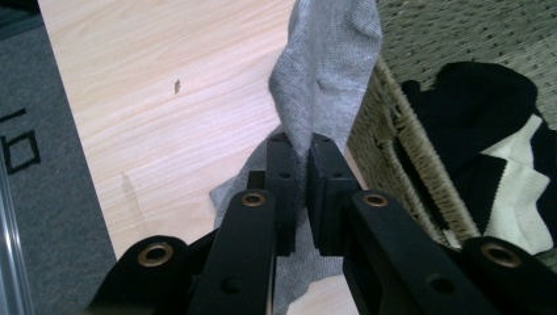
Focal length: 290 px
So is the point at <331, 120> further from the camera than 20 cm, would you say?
No.

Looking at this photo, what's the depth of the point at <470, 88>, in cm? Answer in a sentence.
Seen from the camera, the point at <470, 88> lies at a depth of 26 cm.

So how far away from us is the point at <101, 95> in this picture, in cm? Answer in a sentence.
The camera sees the point at <101, 95> at a depth of 30 cm.

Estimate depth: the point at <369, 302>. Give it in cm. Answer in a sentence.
The scene depth at the point at <369, 302> is 7 cm.

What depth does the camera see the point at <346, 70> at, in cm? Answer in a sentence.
From where the picture was taken, the point at <346, 70> is about 13 cm away.

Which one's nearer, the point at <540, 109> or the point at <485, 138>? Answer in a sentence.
Looking at the point at <540, 109> and the point at <485, 138>, the camera sits closer to the point at <485, 138>.

